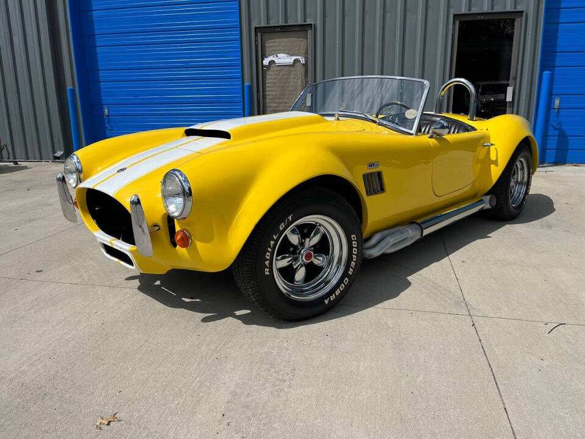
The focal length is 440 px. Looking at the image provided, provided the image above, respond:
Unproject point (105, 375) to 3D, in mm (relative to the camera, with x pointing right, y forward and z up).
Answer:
(-899, 2125, -750)

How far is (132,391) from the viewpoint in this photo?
201cm

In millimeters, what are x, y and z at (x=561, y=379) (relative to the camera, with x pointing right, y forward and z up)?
(1236, 2035, -735)

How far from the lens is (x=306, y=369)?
215 cm

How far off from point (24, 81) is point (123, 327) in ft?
30.1

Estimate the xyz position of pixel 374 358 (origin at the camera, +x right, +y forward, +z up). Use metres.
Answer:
(0.41, 2.22, -0.70)

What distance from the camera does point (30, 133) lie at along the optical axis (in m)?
9.75

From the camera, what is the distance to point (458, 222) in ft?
15.0

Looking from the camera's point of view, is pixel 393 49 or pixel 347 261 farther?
pixel 393 49

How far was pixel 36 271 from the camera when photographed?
3.43 m

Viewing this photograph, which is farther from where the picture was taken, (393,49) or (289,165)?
(393,49)

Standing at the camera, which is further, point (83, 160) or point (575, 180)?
point (575, 180)

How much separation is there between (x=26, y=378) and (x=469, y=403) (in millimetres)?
2044

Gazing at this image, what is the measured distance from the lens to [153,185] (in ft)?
7.70

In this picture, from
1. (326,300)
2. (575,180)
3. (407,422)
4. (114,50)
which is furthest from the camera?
(114,50)

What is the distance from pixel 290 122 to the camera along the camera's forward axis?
298cm

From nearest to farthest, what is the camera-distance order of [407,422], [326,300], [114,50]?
[407,422] → [326,300] → [114,50]

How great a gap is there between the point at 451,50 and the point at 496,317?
633 centimetres

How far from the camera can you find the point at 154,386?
2.05 m

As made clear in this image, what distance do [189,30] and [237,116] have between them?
6.21 ft

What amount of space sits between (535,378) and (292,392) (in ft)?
3.70

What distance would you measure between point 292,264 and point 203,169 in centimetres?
79

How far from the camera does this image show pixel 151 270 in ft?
7.87
